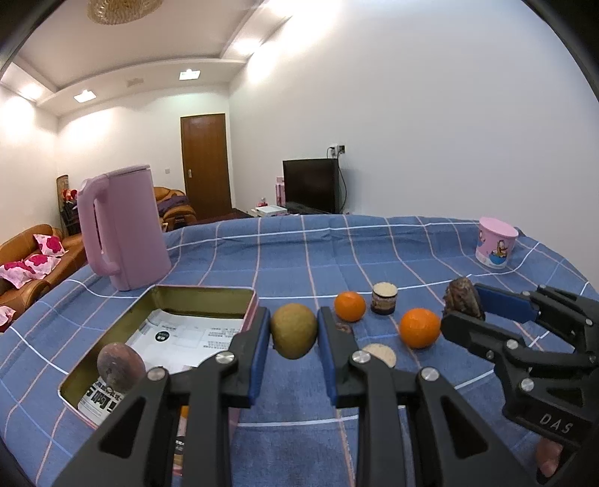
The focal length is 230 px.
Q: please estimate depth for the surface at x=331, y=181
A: roughly 1.65 m
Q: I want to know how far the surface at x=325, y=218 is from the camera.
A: roughly 0.47 m
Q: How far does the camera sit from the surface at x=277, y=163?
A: roughly 2.61 m
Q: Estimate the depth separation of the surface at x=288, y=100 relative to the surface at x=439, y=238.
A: roughly 1.64 m
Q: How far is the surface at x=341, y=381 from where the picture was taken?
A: roughly 0.07 m
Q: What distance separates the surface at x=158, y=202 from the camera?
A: roughly 3.10 m
